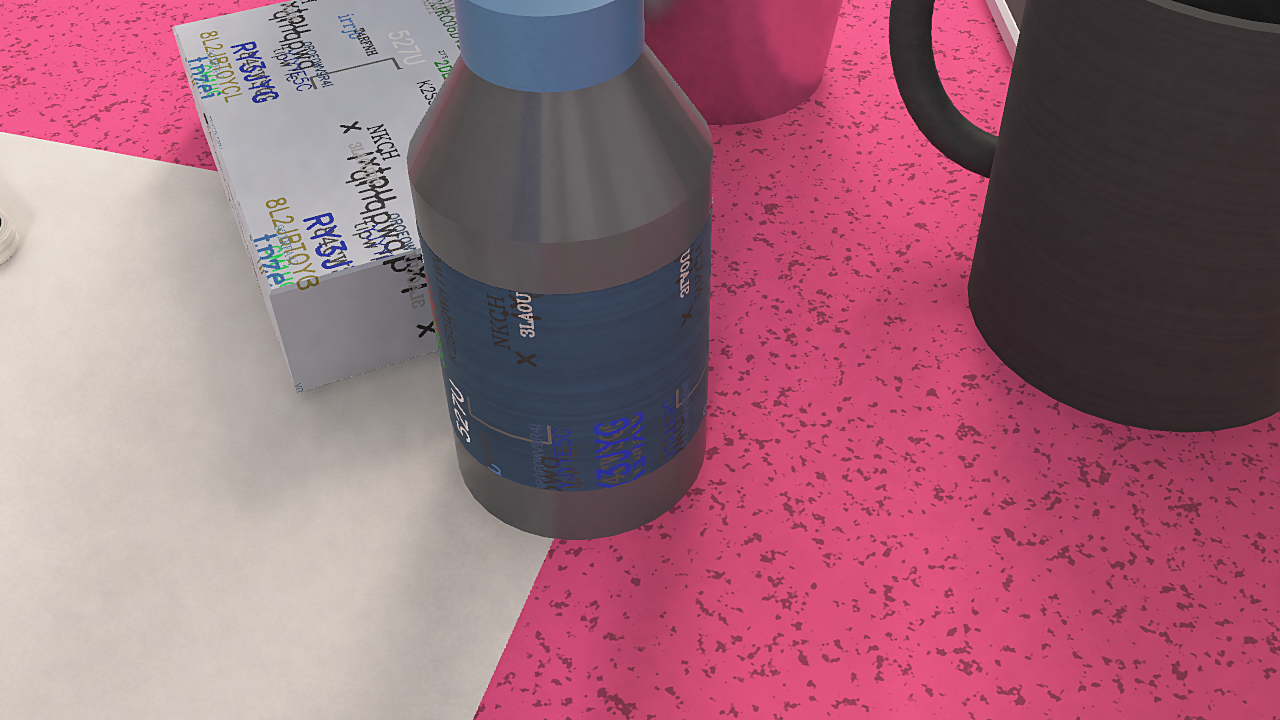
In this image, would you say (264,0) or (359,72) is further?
(264,0)

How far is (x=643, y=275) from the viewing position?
0.22 metres

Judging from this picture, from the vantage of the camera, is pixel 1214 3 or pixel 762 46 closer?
pixel 1214 3

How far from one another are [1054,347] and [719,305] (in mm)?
77

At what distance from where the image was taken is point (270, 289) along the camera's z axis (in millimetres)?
271

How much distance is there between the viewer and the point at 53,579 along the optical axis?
0.26m

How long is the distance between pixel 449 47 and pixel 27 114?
132 mm

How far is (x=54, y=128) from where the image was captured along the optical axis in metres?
0.37

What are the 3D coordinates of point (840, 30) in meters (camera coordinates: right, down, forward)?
(0.061, -0.101, 0.400)

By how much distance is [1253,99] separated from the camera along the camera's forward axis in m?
0.22

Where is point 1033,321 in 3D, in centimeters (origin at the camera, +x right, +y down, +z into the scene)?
(8.4, -0.8, 28.0)

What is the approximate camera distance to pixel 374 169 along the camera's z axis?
0.30 metres

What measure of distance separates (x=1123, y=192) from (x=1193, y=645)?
0.278ft

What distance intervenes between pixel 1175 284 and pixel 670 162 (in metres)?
0.11

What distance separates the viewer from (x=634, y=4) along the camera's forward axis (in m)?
0.20

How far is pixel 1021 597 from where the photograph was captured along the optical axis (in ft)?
0.82

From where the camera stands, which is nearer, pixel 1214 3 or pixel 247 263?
pixel 1214 3
